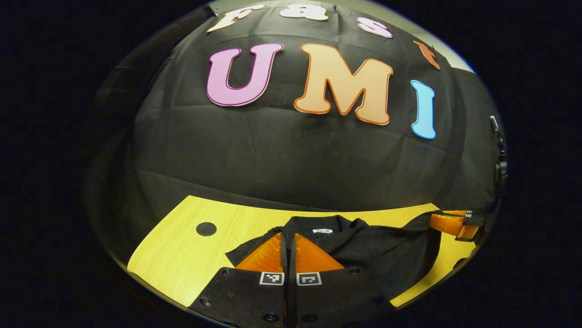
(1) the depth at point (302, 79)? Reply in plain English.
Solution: From the viewpoint of this photo, point (302, 79) is 35.4 cm away.
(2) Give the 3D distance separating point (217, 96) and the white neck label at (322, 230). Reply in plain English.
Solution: As the crow flies, point (217, 96) to the white neck label at (322, 230) is 54.4 cm.
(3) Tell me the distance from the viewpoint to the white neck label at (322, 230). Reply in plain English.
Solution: The scene depth at the white neck label at (322, 230) is 29.6 cm.
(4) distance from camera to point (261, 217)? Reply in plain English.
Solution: The image puts point (261, 217) at a depth of 33.8 cm.
